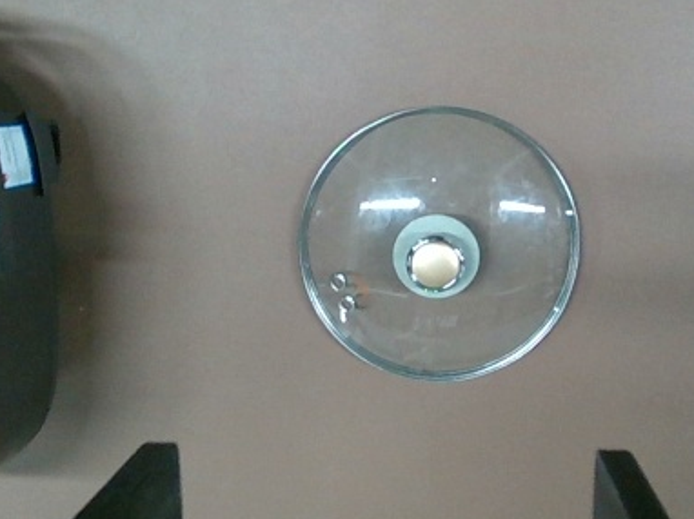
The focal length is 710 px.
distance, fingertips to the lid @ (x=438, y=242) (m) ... 0.40
